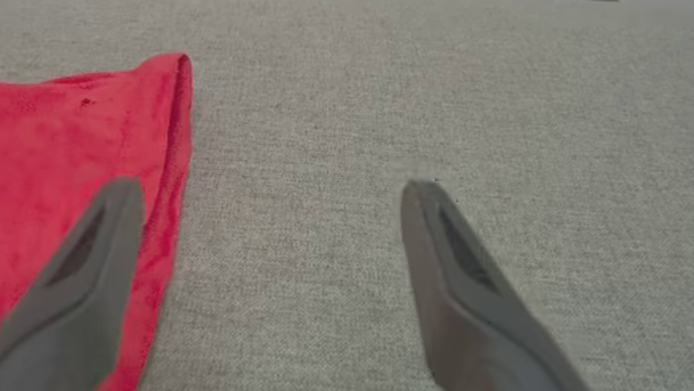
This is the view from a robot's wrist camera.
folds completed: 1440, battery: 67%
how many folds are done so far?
1440 folds
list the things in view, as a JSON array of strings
["red cloth", "grey woven fabric surface", "two gripper fingers"]
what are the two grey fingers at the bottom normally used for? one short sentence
They are used to grasp and hold objects.
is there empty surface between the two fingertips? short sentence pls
Yes, there is bare fabric surface between the fingertips.
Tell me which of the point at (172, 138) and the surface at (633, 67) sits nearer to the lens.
The point at (172, 138).
